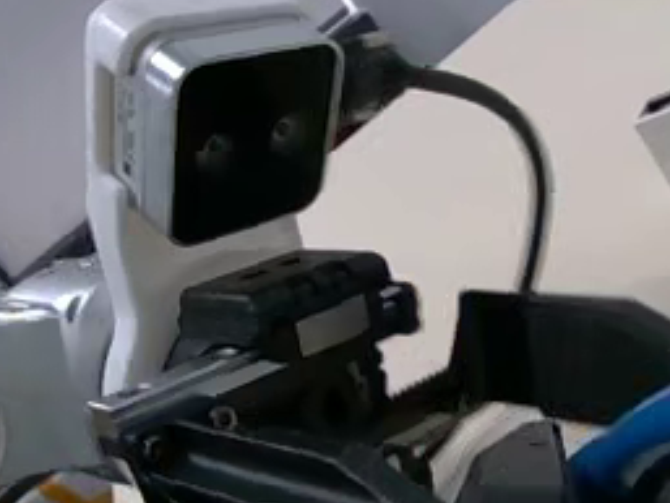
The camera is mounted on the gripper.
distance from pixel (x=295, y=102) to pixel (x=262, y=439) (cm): 7
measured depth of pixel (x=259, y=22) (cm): 21
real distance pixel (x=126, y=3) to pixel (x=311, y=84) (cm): 4
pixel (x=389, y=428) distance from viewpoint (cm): 23
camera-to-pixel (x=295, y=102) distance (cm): 21
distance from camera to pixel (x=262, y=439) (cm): 19
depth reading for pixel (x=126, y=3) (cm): 20
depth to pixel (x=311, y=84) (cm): 21
